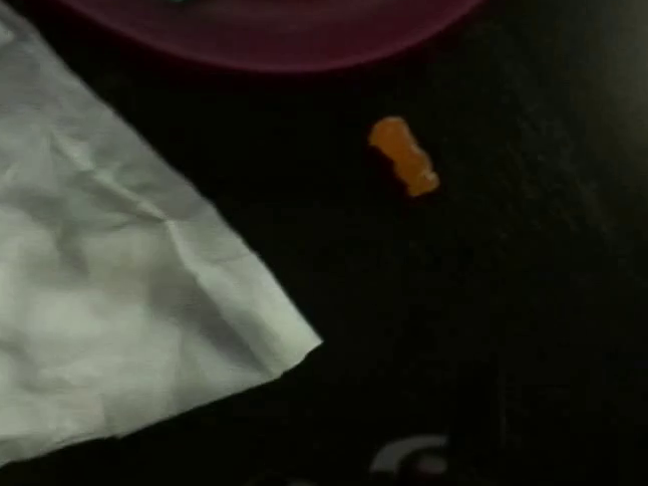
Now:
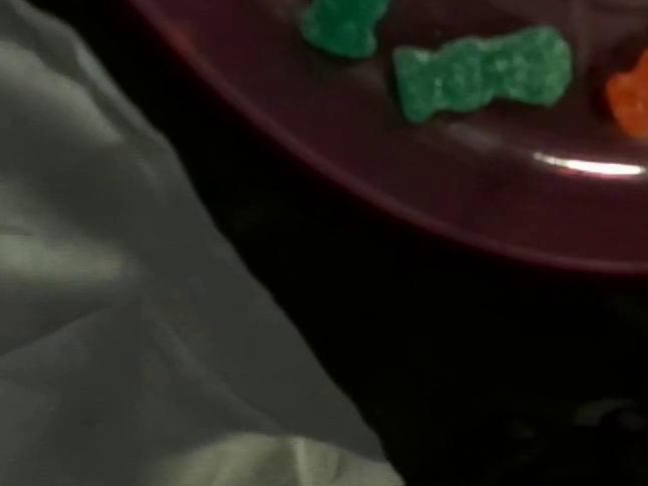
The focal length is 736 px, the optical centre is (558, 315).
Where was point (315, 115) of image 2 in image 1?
[112, 3]
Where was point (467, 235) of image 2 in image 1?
[215, 58]
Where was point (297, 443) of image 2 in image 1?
[167, 220]
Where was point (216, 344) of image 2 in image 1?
[91, 148]
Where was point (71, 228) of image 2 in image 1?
[3, 102]
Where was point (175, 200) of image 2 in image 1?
[44, 61]
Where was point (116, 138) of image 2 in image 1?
[9, 35]
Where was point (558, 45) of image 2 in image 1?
out of view
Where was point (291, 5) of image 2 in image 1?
out of view
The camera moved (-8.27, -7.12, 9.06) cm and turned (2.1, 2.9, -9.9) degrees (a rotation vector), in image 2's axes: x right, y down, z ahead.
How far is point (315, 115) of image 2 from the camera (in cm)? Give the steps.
Match in image 1: (112, 3)
Lens distortion: small
Without the rotation = (112, 3) rotated by (-2.1, -2.9, 9.9) degrees = (127, -50)
Disparity in x = 127 - 315 = -188 px
Pixels from centre = 127 - 558 = -431 px
Depth = (focal length × move right - pixels from centre × move ahead) / disparity = (736 × (-8.27) - (-431) × 9.06) / (-188) = (-6086.72 - (-3904.86)) / (-188) = -2181.86 / (-188) = 11.6 cm
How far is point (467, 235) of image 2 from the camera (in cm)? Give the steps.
Match in image 1: (215, 58)
Lens distortion: small
Without the rotation = (215, 58) rotated by (-2.1, -2.9, 9.9) degrees = (222, 24)
Disparity in x = 222 - 467 = -245 px
Pixels from centre = 222 - 558 = -336 px
Depth = (focal length × move right - pixels from centre × move ahead) / disparity = (736 × (-8.27) - (-336) × 9.06) / (-245) = (-6086.72 - (-3044.16)) / (-245) = -3042.56 / (-245) = 12.4 cm
